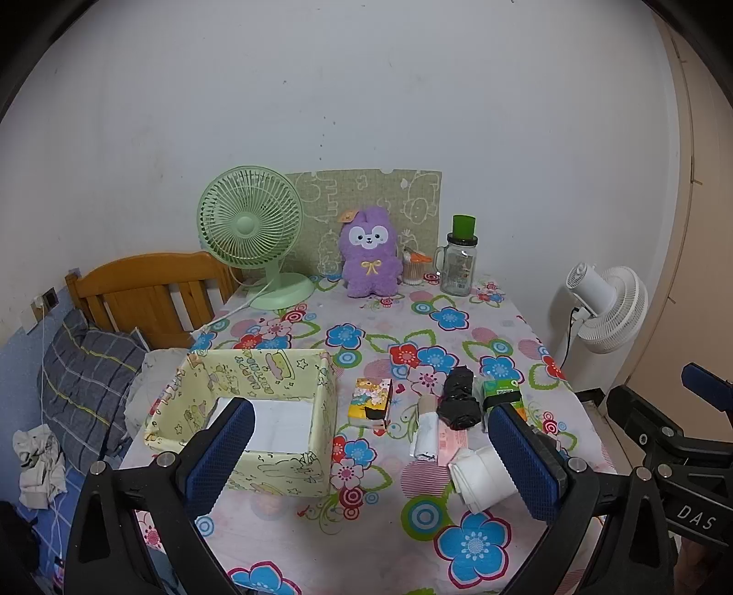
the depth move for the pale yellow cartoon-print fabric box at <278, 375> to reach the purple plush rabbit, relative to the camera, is farther
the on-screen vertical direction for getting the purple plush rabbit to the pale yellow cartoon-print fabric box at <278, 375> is down
